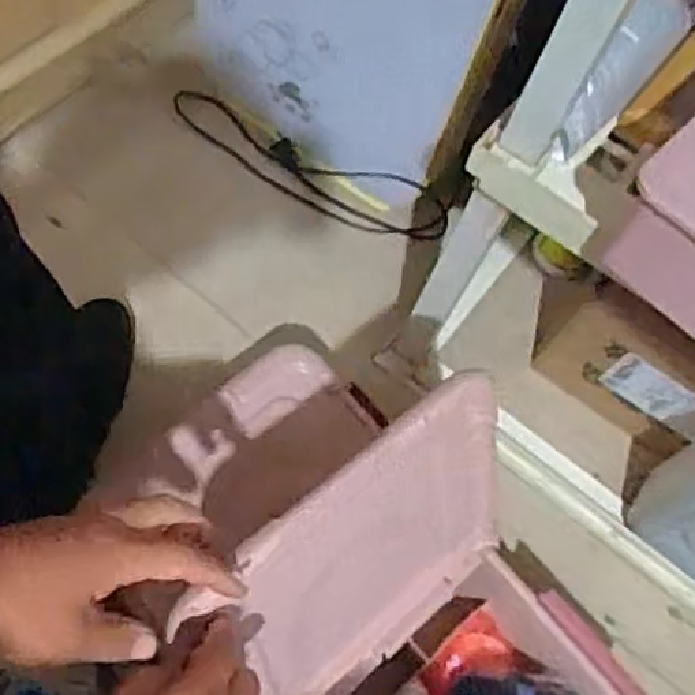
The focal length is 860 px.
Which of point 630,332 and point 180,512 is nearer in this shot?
point 180,512

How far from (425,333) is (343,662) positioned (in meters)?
0.360

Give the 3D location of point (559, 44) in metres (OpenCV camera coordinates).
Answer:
(0.131, -0.191, 0.538)

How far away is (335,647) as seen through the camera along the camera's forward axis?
0.677 m

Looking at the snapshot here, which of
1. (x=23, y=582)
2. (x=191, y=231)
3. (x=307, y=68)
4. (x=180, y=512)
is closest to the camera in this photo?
(x=23, y=582)

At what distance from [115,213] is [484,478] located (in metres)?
0.545

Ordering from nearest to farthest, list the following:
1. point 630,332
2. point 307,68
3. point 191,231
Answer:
point 630,332, point 307,68, point 191,231

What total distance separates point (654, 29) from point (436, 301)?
0.974 ft

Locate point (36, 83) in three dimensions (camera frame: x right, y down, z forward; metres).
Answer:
(-0.366, -0.309, 0.938)

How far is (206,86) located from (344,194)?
0.229 m

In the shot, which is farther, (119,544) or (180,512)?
(180,512)

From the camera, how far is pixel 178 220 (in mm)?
1025

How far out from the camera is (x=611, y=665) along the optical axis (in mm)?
801

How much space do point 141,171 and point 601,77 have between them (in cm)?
59.3

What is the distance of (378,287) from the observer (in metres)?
0.995

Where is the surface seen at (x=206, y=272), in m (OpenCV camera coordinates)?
(-0.167, -0.090, 0.990)

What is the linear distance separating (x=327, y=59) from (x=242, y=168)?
21.8 centimetres

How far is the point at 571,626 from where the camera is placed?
2.610ft

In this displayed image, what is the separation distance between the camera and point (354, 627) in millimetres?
686

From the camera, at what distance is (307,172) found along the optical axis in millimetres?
1051

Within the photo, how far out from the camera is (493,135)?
2.032 feet

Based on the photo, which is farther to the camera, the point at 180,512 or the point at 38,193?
the point at 38,193

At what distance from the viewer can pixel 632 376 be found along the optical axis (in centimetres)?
90.1
